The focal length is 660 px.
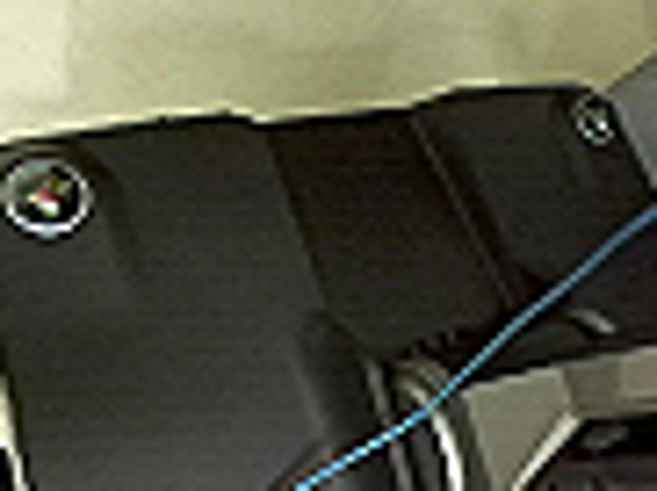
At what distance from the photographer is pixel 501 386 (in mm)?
363

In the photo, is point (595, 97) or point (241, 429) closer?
point (241, 429)

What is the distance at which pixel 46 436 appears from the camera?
0.423 meters

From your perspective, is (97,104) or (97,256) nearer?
(97,256)

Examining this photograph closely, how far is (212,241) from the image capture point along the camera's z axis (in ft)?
1.627

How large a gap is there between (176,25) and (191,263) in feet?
1.636

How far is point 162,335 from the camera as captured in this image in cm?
46.2

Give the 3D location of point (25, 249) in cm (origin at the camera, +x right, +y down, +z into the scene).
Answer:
(-19.9, 0.3, 45.6)

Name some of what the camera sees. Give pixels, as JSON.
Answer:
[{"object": "thin blue cable", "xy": [516, 321]}]

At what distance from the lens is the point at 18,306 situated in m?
0.444

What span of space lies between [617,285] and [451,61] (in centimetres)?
52.5

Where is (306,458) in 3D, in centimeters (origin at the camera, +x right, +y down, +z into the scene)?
(-1.4, 14.7, 44.9)

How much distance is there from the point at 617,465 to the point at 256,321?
259 mm

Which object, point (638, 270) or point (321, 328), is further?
point (638, 270)

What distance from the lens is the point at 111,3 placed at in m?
0.854

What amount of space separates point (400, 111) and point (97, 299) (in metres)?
0.354

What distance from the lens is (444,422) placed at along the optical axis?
396mm

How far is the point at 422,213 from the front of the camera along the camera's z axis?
0.611 meters
